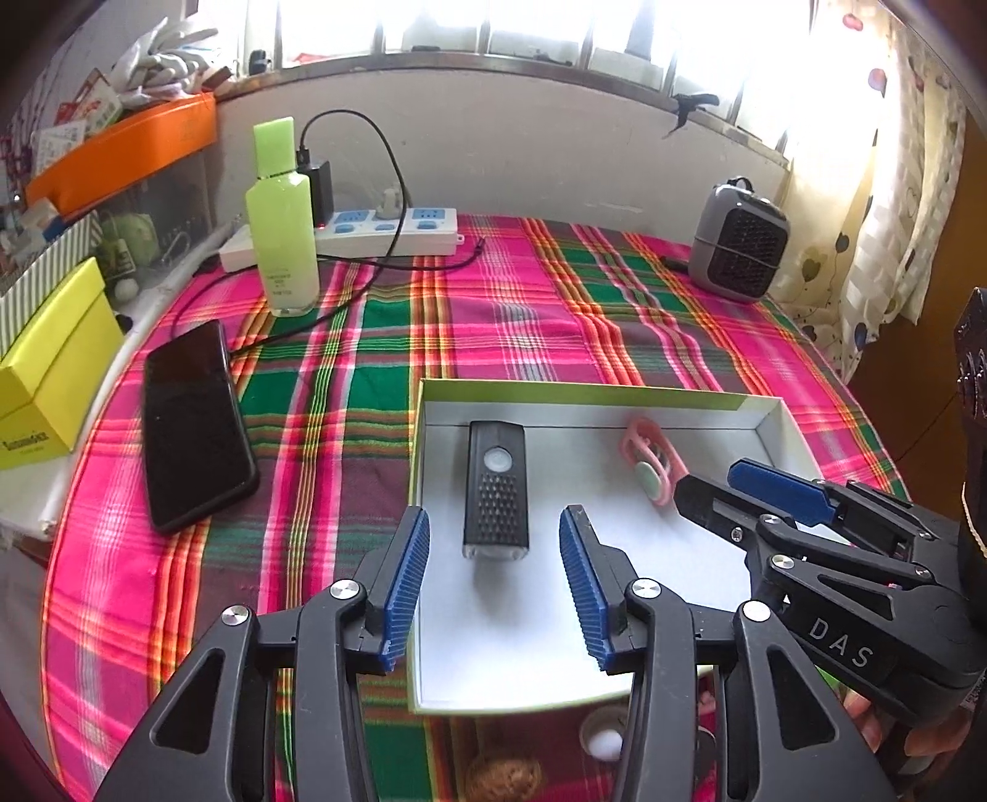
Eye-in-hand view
Depth reading at the black light? -> around 16.2 cm
depth check: the plaid cloth vs the phone, which is farther -> the plaid cloth
Edge to edge, how wide is the black light? -> around 2.6 cm
Find the depth of the shallow box. -> around 22.4 cm
